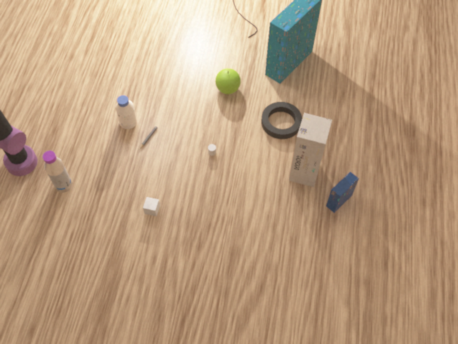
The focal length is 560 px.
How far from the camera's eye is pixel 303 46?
1.63 metres

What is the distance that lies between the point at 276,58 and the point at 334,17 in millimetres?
345

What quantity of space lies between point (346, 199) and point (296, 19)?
19.43 inches

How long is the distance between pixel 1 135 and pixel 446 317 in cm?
113.3

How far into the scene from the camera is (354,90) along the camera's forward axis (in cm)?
163.3

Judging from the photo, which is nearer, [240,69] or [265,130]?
[265,130]

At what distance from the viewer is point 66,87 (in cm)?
163.3

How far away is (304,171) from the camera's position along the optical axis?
4.646ft

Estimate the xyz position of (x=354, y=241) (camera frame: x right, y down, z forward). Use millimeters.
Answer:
(312, 173, 1386)

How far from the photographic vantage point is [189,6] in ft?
5.93

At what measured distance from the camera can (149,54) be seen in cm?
170.3

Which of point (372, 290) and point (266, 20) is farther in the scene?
point (266, 20)

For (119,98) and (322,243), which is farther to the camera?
(119,98)

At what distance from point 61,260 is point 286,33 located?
811mm

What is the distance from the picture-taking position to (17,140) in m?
1.38

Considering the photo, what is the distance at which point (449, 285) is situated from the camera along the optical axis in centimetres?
133.0

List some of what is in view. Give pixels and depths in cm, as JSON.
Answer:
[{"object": "bottle", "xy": [125, 112], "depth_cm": 149.8}]

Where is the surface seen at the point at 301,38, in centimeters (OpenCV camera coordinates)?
(20.5, -37.6, 157.4)
